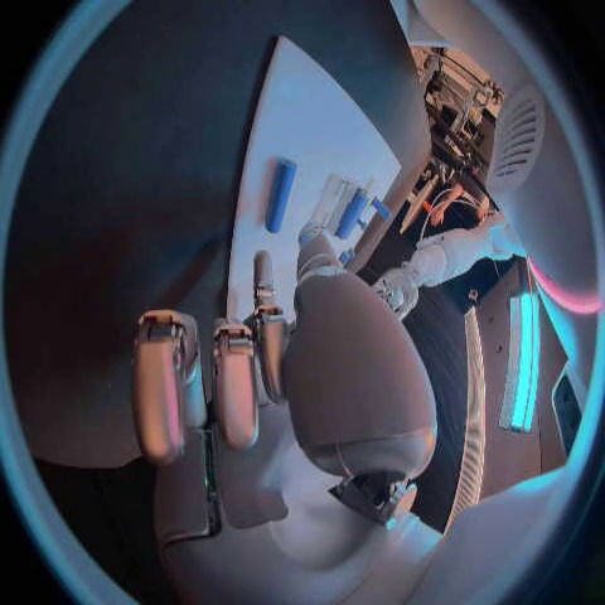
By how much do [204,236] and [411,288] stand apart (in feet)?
1.610

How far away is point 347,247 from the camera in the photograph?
0.380m

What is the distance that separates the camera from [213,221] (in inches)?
4.40

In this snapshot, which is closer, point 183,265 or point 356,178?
point 183,265

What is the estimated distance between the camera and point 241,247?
14.8cm

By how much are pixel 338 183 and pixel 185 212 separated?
0.158m

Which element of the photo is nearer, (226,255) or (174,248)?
(174,248)

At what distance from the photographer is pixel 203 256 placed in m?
0.124

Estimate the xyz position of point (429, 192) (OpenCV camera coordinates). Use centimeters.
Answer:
(121.9, -82.0, 117.0)

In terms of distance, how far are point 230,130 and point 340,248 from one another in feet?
0.999

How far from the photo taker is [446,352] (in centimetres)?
138.1

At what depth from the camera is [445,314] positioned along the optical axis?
165.2cm

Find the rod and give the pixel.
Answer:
[281, 194]

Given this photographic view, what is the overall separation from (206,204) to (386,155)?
0.289 m

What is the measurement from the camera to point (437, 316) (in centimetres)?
157.7

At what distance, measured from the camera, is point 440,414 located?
1.038m

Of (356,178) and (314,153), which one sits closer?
(314,153)

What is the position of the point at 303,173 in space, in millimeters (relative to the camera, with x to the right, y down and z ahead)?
(5, -97, 142)
